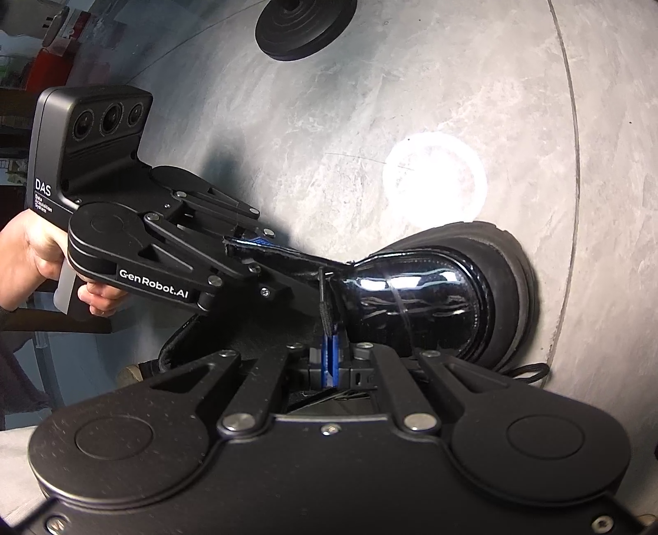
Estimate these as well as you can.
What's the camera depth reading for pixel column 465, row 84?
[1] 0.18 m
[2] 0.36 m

[1]

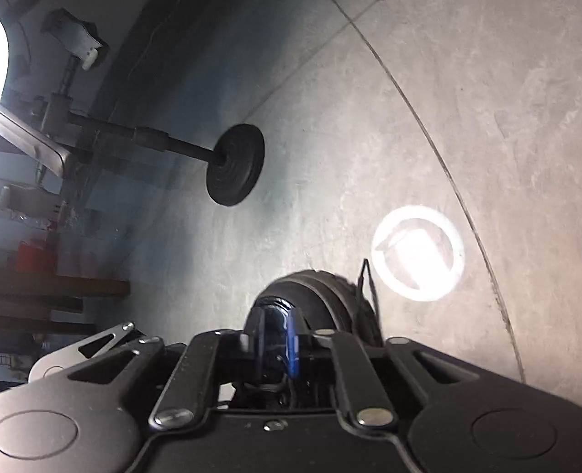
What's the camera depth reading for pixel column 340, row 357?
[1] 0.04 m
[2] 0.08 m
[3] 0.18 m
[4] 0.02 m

[2]

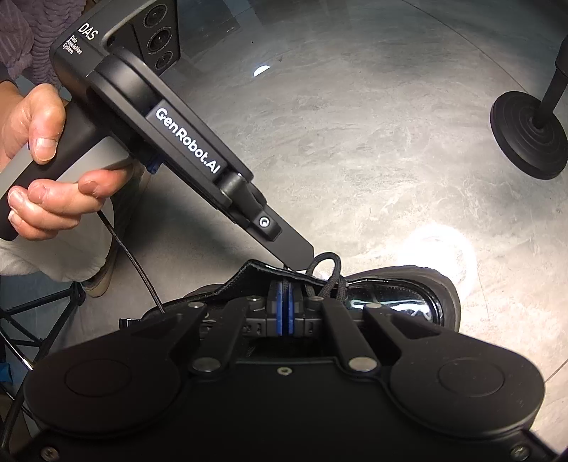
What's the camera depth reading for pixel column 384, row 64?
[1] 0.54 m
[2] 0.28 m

[2]

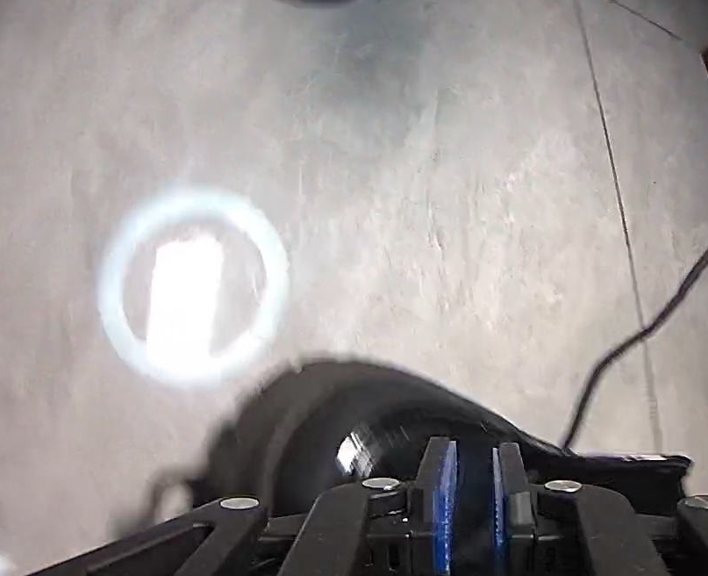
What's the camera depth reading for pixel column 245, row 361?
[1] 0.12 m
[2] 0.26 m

[2]

